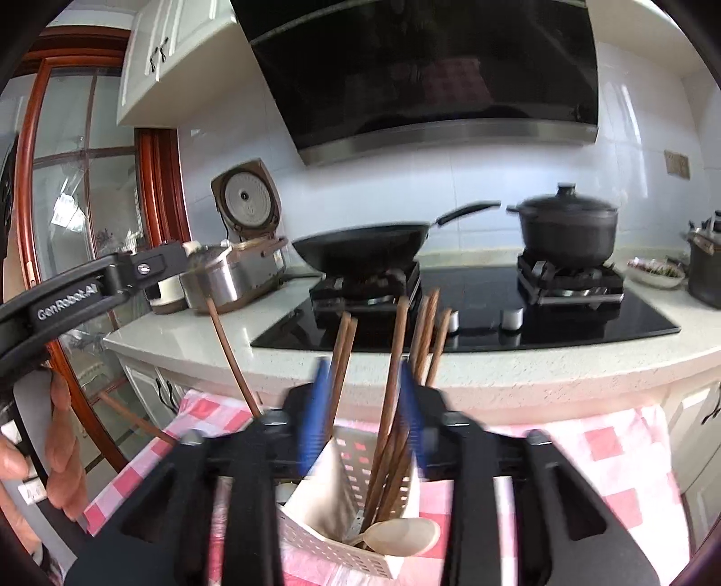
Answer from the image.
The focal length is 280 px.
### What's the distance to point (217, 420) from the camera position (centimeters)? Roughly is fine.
The depth is 42 centimeters.

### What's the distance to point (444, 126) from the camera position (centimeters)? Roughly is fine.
The depth is 61 centimeters.

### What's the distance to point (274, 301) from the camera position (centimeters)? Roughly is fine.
The depth is 74 centimeters.

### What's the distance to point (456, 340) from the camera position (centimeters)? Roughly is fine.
The depth is 39 centimeters.

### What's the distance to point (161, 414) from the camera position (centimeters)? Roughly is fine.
The depth is 71 centimeters.

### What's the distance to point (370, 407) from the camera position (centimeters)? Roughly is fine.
The depth is 35 centimeters.

